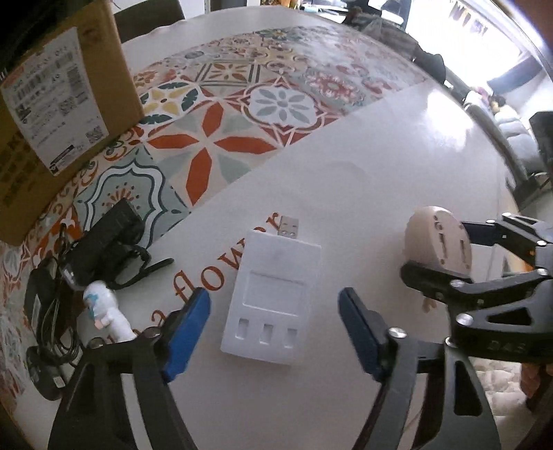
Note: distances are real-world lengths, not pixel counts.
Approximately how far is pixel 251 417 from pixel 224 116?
25.3 cm

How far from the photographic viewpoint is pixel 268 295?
119 millimetres

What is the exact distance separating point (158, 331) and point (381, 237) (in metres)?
0.162

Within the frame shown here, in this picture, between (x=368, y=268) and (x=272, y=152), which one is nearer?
(x=368, y=268)

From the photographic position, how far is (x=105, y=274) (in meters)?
0.104

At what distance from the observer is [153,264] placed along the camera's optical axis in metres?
0.131

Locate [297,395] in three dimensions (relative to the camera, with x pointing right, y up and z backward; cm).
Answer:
(1.6, -10.9, -11.4)

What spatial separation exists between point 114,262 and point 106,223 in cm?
2.6

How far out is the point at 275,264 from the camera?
12.4cm

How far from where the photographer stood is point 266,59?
22.9 cm

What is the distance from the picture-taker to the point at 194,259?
0.446 feet

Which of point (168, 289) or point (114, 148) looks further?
point (114, 148)

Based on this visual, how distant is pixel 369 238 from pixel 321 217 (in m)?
0.043

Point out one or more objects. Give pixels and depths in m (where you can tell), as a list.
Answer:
- small white figurine (109, 313): 0.096 m
- flat white USB charger (273, 298): 0.118 m
- cardboard box (52, 114)

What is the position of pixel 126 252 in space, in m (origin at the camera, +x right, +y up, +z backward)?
(-0.095, -0.011, -0.113)

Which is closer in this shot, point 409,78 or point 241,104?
point 241,104

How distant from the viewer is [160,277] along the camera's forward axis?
0.423 ft

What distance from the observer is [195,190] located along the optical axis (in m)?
0.152
